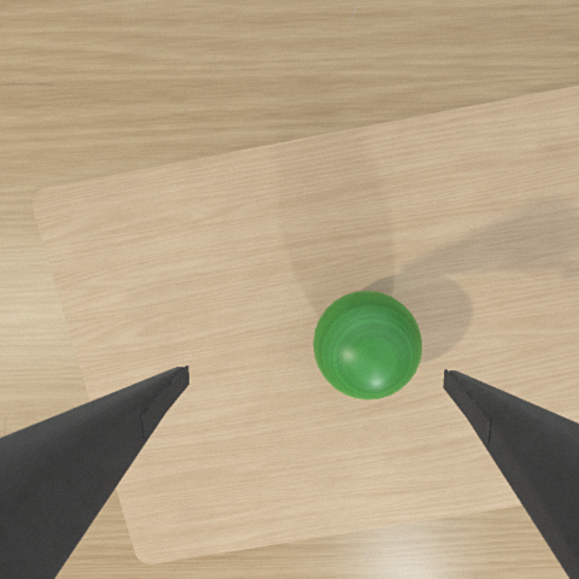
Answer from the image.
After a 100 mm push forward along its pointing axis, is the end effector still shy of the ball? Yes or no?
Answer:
No
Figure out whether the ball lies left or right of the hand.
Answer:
right
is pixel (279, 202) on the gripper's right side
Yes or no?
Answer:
No
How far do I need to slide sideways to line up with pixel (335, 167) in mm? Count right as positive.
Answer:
13
